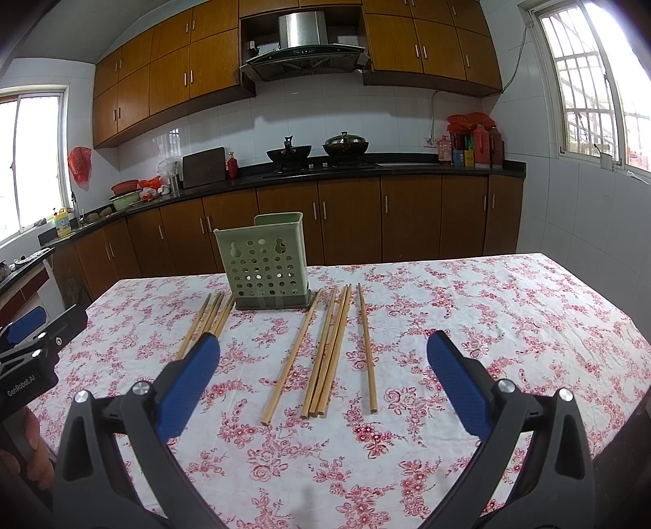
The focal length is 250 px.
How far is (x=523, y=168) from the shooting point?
130.4 centimetres

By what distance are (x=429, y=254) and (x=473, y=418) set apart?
1.668 metres

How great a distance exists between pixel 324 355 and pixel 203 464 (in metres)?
0.192

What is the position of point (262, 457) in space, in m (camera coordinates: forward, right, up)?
(0.169, -0.055, -0.172)

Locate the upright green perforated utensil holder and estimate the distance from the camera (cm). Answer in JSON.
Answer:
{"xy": [267, 264], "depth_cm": 36.5}

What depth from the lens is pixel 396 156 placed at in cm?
183.0

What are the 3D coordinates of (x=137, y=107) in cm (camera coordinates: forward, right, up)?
(127.3, -151.0, 127.7)

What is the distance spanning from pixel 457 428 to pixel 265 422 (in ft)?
0.608

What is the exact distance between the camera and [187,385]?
0.248 ft

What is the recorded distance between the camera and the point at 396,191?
1.423 metres

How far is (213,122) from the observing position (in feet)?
5.614

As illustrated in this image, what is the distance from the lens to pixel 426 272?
474 millimetres

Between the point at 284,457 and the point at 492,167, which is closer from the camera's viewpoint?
the point at 284,457

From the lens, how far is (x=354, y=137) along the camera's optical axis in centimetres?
148.4

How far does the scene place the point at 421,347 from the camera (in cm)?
28.7

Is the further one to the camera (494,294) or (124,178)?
(124,178)

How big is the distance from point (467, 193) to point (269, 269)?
5.029 ft
